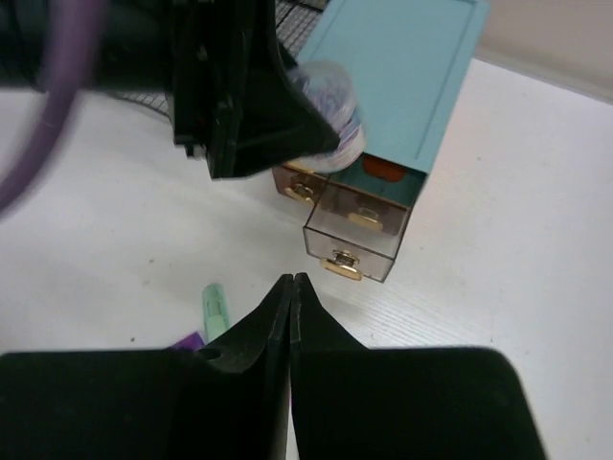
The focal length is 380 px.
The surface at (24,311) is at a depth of 436 millimetres.
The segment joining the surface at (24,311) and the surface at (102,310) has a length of 94 millimetres.
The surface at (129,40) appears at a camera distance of 158 millimetres.
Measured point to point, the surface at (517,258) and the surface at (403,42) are 274 millimetres apart.
